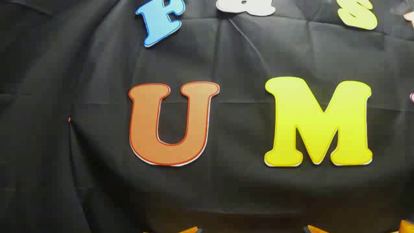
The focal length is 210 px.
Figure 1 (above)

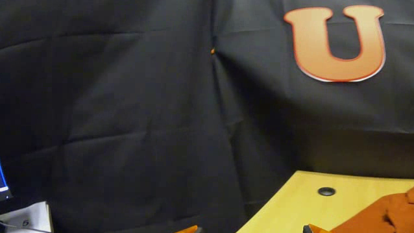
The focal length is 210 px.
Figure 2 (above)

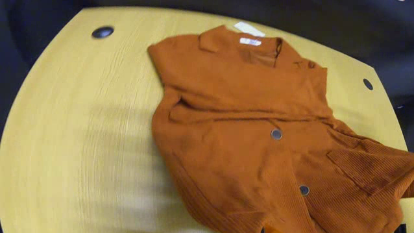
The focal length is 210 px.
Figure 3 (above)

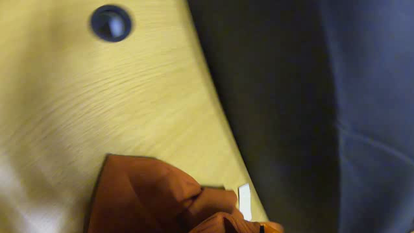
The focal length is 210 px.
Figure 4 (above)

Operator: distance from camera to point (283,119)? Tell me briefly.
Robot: That's 10.2in.
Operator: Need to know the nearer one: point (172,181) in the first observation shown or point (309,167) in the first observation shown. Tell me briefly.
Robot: Point (309,167) in the first observation shown is closest.
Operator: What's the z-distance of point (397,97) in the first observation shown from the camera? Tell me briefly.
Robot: Looks like 19.2in.
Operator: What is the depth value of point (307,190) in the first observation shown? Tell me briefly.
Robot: I'd estimate 20.2in.
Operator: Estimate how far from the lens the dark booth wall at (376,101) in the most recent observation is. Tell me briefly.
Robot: 6.6in, roughly.
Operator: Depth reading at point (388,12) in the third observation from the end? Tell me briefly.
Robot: Maybe 14.6in.
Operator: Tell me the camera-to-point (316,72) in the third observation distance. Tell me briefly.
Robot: 19.6in, roughly.
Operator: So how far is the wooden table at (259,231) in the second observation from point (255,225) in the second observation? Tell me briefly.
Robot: Roughly 1.1in in a straight line.
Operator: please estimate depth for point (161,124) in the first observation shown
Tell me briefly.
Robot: The depth is 26.3in.
